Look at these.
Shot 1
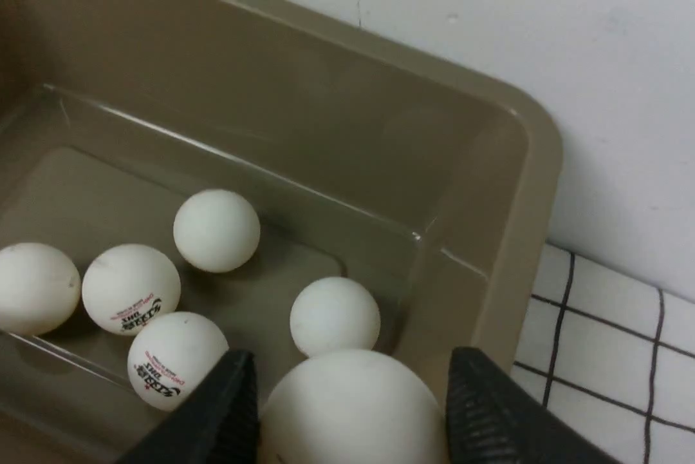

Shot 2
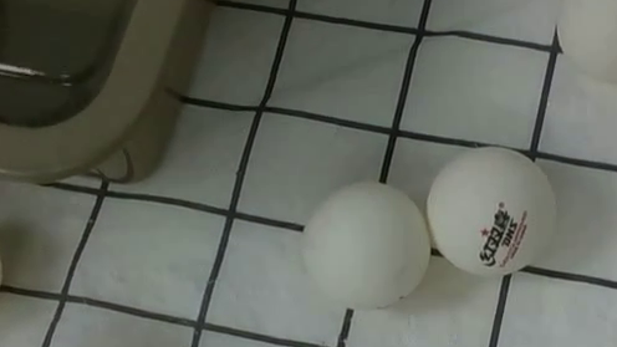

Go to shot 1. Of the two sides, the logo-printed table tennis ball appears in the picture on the left.
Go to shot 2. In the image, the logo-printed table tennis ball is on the right.
